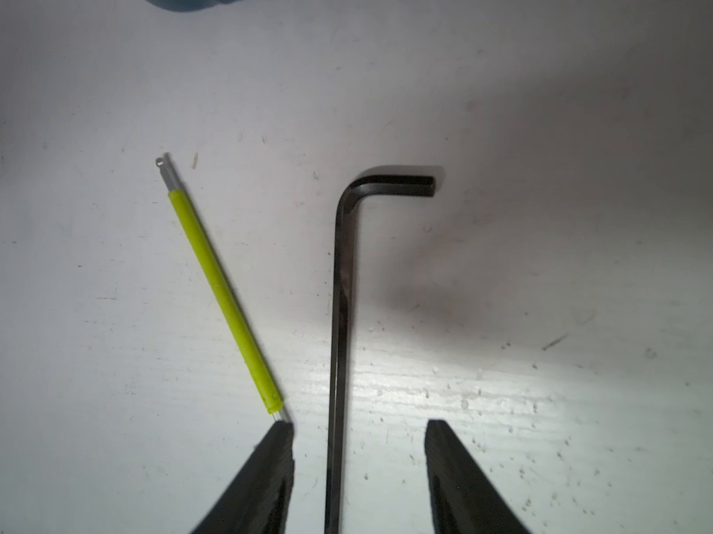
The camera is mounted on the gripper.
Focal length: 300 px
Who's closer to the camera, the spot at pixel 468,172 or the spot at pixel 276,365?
spot at pixel 468,172
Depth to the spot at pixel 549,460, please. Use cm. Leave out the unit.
12.9
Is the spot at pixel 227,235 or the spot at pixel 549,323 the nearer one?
spot at pixel 549,323
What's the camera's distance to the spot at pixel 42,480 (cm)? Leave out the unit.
23.0
